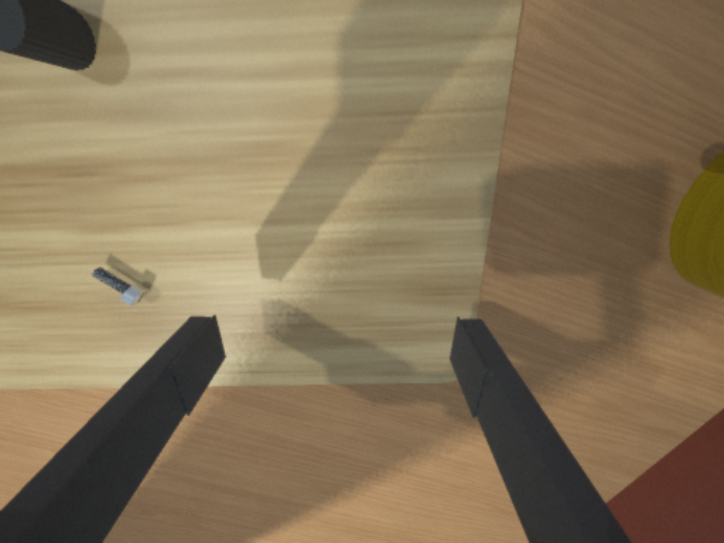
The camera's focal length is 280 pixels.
In which direction and by how much should the end effector translate sideways to align with the cap at x=47, y=33? Use millimeters.
Answer:
left 92 mm
According to the camera on the gripper, do we move up or down to point at the bolt at x=122, y=286?
Answer:
up
The surface at x=262, y=272 or the surface at x=154, y=246: which one is nearer the fingertips?
Answer:
the surface at x=262, y=272
Tell me if the tool tip is pointed at the surface at x=272, y=349 with no more than 30 mm of miss. True or false?
Answer:
false
If I want the jaws centered on the cap at x=47, y=33 vertically in the wrist view, how far up or down do I go? Use millimeters.
Answer:
up 111 mm
For alignment with the bolt at x=122, y=286, is a left correction of the hand required? True or false?
Answer:
true
